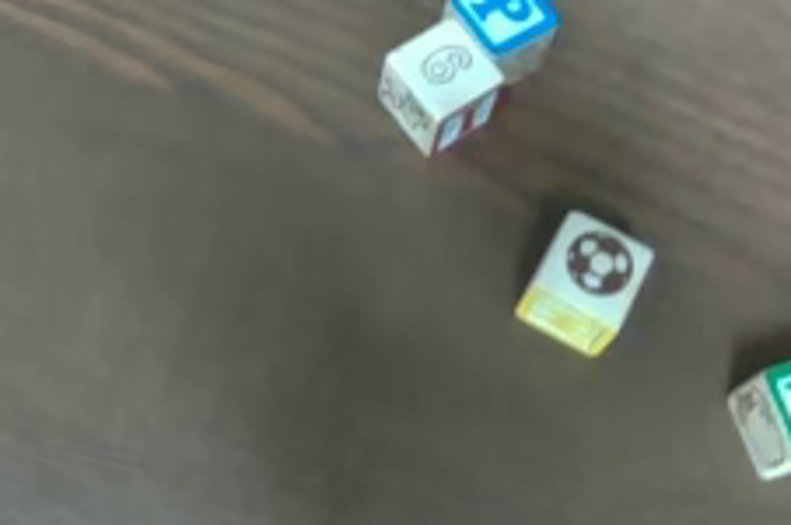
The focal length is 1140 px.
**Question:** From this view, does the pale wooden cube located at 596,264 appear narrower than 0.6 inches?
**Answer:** No.

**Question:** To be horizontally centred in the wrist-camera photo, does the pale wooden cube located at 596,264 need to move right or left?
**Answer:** left

